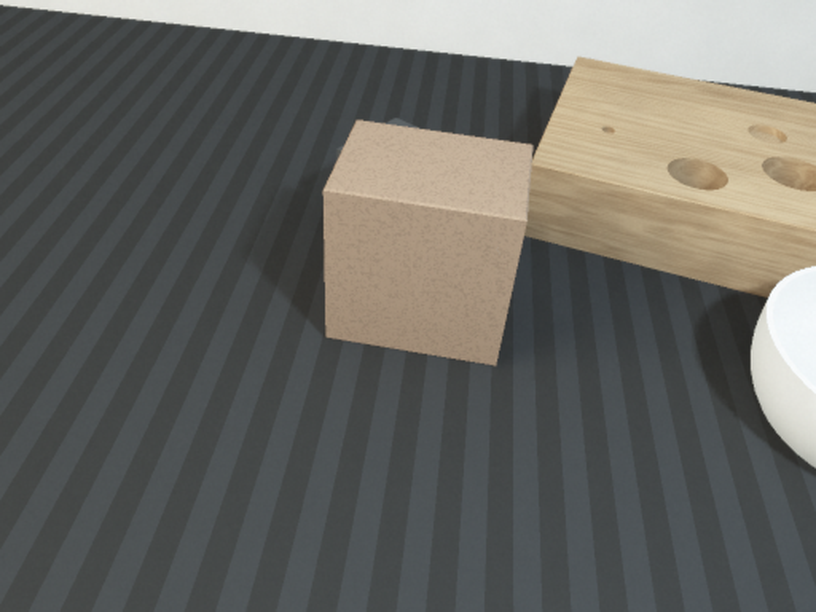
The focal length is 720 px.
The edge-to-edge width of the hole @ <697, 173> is 29 mm.
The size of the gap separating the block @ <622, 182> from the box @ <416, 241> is 44 mm.
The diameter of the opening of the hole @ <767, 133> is 20 mm.
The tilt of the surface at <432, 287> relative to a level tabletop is 90°.
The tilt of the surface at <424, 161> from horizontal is 0°.
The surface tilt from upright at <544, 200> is 0°.
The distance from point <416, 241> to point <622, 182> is 128 mm.
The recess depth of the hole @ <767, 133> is 4 mm.
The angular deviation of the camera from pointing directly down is 48°.
